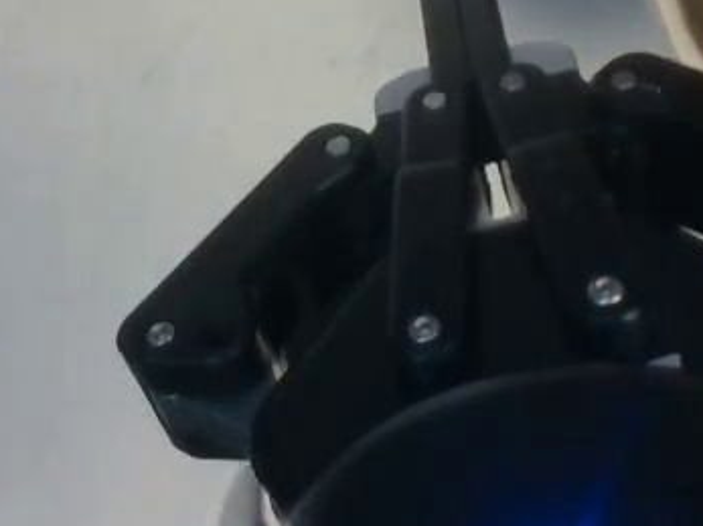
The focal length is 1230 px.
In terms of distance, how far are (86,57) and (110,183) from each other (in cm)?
6.3

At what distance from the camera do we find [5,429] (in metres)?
0.63

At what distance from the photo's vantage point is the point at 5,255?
1.905 feet

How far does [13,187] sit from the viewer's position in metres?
0.56

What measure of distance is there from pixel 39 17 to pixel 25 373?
18.8cm

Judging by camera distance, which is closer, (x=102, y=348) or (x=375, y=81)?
(x=375, y=81)

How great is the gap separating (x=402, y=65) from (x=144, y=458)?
0.25 m

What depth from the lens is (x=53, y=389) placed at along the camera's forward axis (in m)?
0.62

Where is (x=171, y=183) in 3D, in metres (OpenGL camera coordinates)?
(-0.084, 0.037, -0.572)

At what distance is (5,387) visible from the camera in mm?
618

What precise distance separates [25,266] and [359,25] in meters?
0.20

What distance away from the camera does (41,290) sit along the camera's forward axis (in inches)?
23.33

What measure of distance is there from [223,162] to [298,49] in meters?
0.07

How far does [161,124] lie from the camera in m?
0.56

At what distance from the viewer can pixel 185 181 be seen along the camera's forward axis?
57.2 centimetres

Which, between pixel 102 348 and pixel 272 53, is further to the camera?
pixel 102 348

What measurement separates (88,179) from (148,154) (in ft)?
0.10

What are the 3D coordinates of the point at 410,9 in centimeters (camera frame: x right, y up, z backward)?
(2.6, 11.3, -54.2)

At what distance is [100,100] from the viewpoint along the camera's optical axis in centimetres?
54.6

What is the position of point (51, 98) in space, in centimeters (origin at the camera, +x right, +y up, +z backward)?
(-13.4, 7.4, -54.3)
